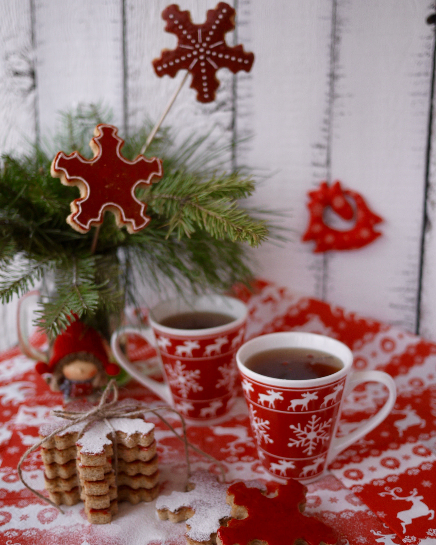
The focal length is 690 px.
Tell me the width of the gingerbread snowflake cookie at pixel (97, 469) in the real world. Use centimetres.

8.2 cm

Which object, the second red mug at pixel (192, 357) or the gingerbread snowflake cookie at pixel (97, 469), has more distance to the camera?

the second red mug

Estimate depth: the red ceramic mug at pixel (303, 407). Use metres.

0.508 m

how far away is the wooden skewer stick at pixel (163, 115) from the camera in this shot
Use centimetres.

57.2 cm

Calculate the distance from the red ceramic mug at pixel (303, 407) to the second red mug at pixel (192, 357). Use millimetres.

119 mm

